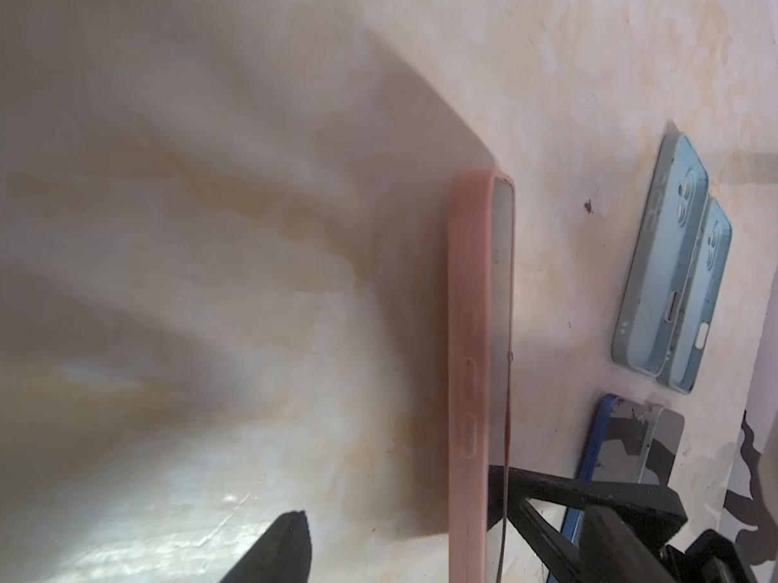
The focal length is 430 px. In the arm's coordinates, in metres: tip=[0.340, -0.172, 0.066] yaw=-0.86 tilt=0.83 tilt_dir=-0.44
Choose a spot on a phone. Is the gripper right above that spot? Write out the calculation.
Phone: at (635, 431)
Spot straight below the gripper: (315, 444)
Gap right in the picture ≈ 0.236 m
Gap up in the picture ≈ -0.074 m, ignoring height (the point only appears above the landing spot because of the viewpoint)
Picture right, in the arm's axes = (cos(yaw), sin(yaw)) = (cos(-0.86), sin(-0.86)) = (0.652, -0.758)
Picture up, in the arm's axes = (-sin(yaw), cos(yaw)) = (0.758, 0.652)
Move = gap right × picture right + gap up × picture up = 0.236 × (0.652, -0.758) + (-0.074) × (0.758, 0.652) = (0.098, -0.227) m
Goal = tip + move = (0.340, -0.172) + (0.098, -0.227) = (0.438, -0.399) m
Length of the move = √(0.098² + (-0.227)²) = 0.247 m
Lined up (within 0.02 m)? 0.247 ≥ 0.02, so no
